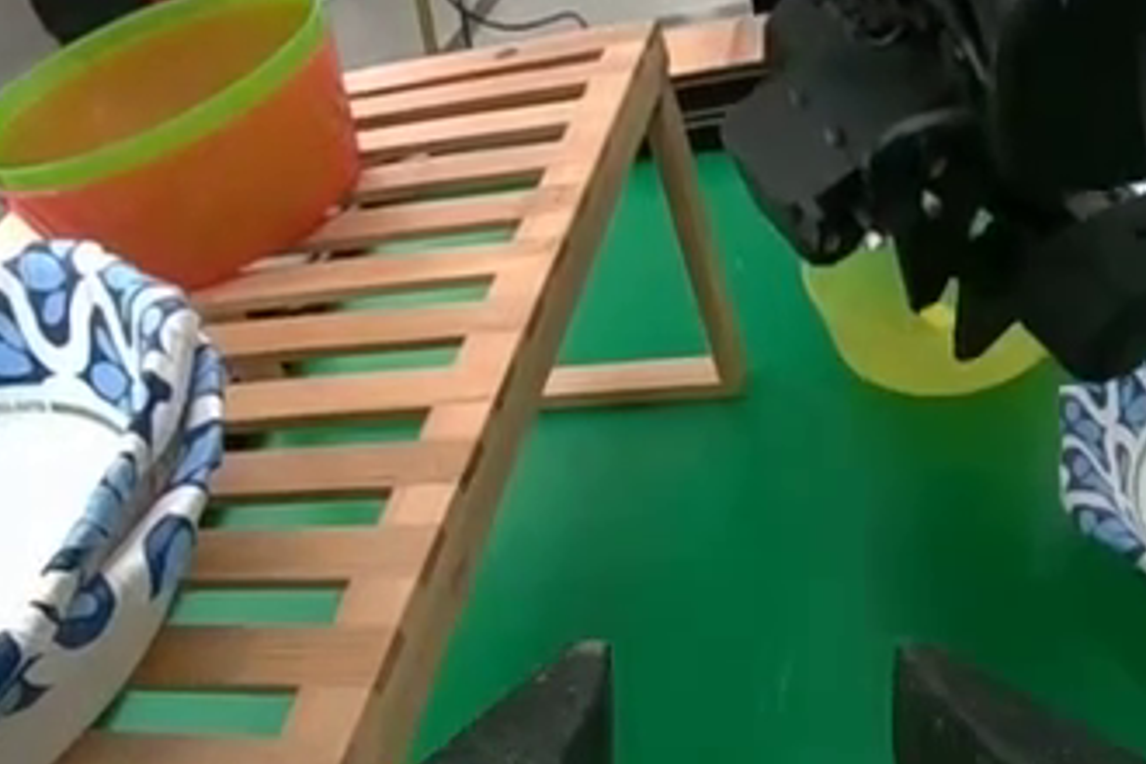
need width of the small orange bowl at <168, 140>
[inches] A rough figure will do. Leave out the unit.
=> 4
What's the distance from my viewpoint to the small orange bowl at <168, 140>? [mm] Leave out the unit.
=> 305
